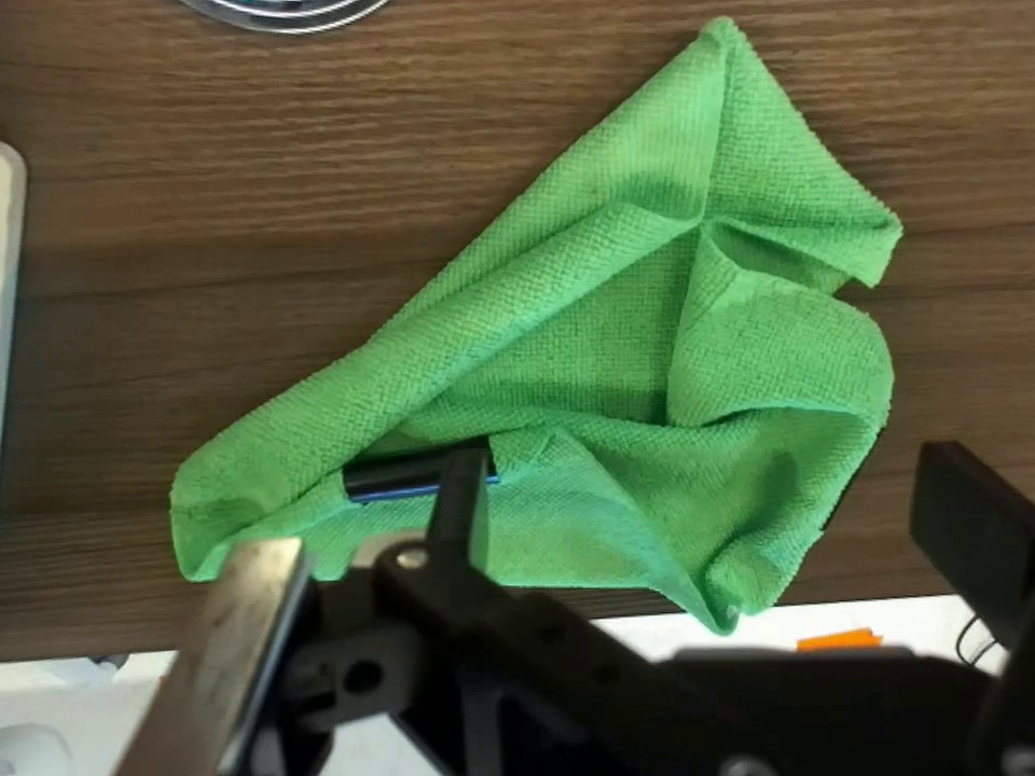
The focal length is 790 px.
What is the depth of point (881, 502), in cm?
31.7
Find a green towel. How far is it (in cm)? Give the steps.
Pixel: (571, 345)
Edges: (438, 274), (734, 628)
Apparent size = √((734 - 438)² + (628 - 274)²) = 461 px
Physical size ≈ 15.7 cm
Distance from the camera = focal length · physical size / apparent size = 790 · 15.7 / 461 = 26.9 cm
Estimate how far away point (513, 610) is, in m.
0.10
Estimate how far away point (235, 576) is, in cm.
10.6
